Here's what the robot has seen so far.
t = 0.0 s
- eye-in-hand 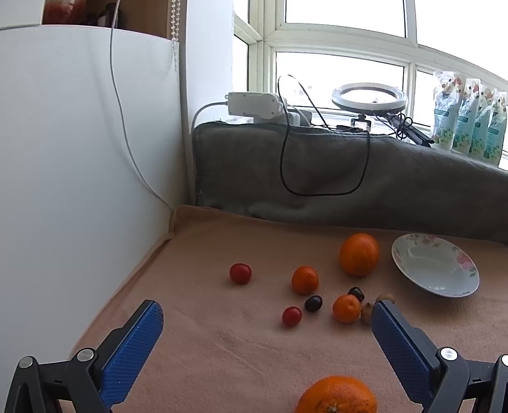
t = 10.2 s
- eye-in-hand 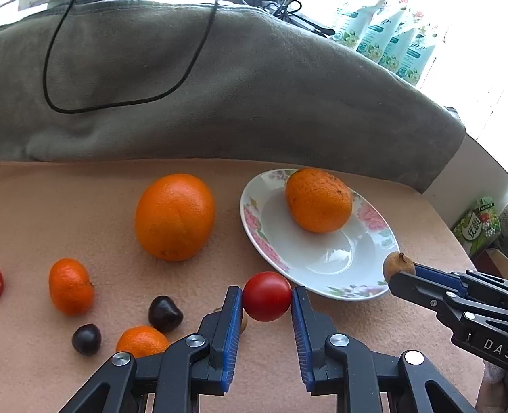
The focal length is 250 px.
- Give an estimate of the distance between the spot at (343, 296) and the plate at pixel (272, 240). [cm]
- 8.3 centimeters.
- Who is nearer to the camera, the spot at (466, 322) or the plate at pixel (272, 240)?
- The spot at (466, 322).
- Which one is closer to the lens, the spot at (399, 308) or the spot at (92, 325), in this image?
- The spot at (92, 325).
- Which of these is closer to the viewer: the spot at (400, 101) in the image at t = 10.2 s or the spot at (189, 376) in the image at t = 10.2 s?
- The spot at (189, 376) in the image at t = 10.2 s.
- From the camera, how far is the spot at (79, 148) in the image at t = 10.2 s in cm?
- 22.5 centimeters.
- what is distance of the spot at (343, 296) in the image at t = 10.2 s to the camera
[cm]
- 17.5 centimeters.
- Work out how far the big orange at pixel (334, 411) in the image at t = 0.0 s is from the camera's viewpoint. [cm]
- 13.6 centimeters.
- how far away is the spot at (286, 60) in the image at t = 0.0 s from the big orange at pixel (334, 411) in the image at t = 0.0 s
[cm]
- 129.2 centimeters.
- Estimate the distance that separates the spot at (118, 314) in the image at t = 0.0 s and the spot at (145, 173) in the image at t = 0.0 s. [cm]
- 22.7 centimeters.
